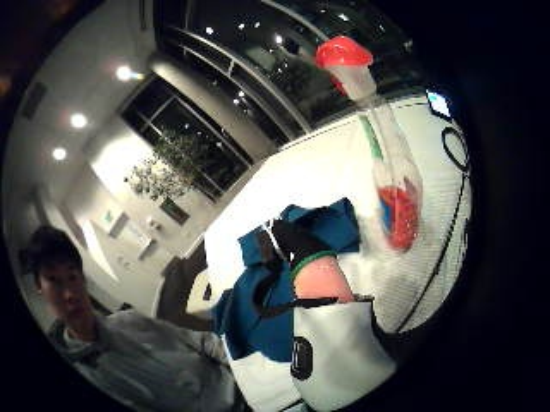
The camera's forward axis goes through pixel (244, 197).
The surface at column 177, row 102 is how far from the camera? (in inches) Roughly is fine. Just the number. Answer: 113
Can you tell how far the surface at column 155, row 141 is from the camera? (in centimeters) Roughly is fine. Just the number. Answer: 291
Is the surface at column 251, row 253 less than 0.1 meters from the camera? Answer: No.
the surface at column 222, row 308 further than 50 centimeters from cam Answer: No.
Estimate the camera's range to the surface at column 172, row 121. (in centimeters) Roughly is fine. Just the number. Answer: 295
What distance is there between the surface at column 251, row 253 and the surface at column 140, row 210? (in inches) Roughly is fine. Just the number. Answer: 134
